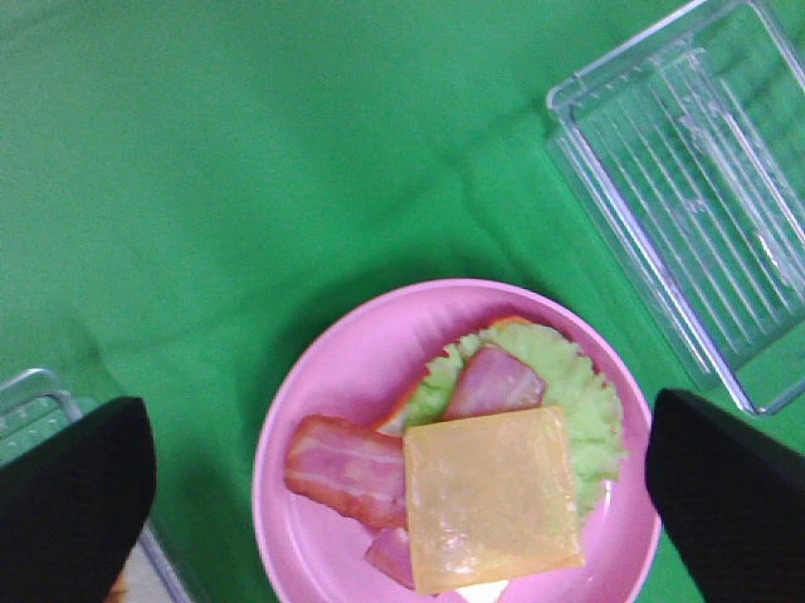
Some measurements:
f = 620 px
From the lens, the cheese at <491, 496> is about 12.3 in away.
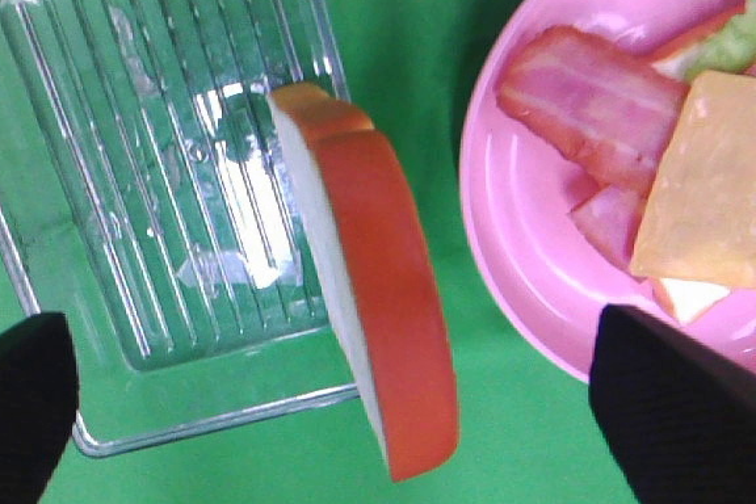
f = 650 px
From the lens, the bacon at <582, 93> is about 9.7 in away.
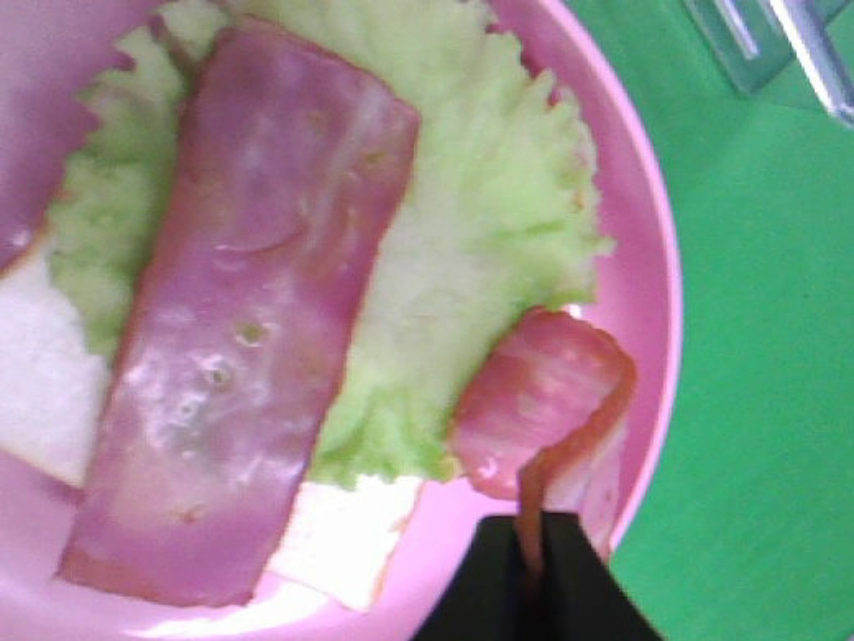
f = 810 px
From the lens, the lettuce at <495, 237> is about 7.5 in away.
